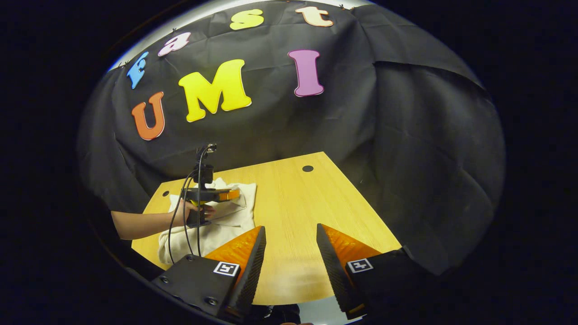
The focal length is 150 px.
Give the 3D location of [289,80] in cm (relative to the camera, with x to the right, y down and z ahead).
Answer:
(-0.1, -46.3, 57.9)

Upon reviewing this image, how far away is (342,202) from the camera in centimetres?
46.9

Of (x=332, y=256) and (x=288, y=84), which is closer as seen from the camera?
(x=332, y=256)

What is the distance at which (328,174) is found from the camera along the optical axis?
24.84 inches

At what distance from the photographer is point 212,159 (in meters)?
0.737

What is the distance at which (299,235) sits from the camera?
37.2cm

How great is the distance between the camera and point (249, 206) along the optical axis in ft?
1.601

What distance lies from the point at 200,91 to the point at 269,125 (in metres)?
0.423

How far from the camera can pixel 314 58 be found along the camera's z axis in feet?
1.700

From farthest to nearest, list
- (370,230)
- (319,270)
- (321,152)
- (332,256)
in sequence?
1. (321,152)
2. (370,230)
3. (319,270)
4. (332,256)

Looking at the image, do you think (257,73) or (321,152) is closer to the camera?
(257,73)

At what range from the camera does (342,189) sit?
0.528 metres

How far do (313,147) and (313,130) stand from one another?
115 mm

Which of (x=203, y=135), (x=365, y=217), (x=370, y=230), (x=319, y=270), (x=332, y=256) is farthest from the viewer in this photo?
(x=203, y=135)

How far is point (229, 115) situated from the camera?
2.056 feet

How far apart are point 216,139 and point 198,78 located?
0.398 meters

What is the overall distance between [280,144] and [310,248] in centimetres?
59.0

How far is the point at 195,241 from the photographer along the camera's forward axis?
335mm

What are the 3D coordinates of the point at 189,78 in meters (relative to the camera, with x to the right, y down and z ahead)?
(-0.507, -0.504, 0.466)

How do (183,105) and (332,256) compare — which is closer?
(332,256)

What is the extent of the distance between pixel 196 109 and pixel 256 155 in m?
0.440

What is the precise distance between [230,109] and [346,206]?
2.253 ft

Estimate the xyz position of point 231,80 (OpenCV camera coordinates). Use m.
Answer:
(-0.273, -0.460, 0.528)
